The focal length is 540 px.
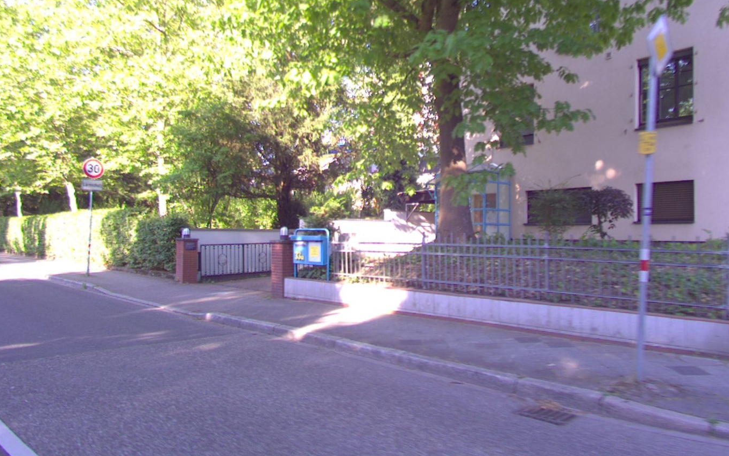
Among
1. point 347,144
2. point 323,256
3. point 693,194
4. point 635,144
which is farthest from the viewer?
point 347,144

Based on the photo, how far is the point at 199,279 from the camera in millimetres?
15555

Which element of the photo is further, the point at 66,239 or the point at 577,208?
the point at 66,239

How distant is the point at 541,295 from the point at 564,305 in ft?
2.02

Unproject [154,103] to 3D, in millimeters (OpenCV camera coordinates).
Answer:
(-6171, -3554, 16142)

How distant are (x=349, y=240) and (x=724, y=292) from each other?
6044mm

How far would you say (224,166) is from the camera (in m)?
16.2

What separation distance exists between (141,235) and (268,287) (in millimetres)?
5530

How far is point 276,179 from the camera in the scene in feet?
61.9

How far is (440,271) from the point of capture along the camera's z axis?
31.2 ft

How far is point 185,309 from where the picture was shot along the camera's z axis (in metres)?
10.5

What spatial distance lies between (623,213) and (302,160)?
1238cm

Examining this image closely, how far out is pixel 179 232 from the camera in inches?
626

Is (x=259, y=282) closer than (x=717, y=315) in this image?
No

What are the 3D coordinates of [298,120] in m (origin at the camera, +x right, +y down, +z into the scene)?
(-2.24, -3.55, 18.40)

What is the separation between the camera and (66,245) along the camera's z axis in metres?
22.1

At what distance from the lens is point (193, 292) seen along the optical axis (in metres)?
12.8

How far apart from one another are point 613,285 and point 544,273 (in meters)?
1.21

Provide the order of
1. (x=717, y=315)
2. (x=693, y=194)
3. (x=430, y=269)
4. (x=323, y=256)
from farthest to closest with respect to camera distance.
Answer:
(x=693, y=194)
(x=323, y=256)
(x=430, y=269)
(x=717, y=315)

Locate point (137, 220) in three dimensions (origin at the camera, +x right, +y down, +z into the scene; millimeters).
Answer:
(-7027, -237, 17091)

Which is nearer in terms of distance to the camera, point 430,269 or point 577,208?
point 430,269

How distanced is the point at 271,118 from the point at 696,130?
12.4 m

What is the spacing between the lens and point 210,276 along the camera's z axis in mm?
15416
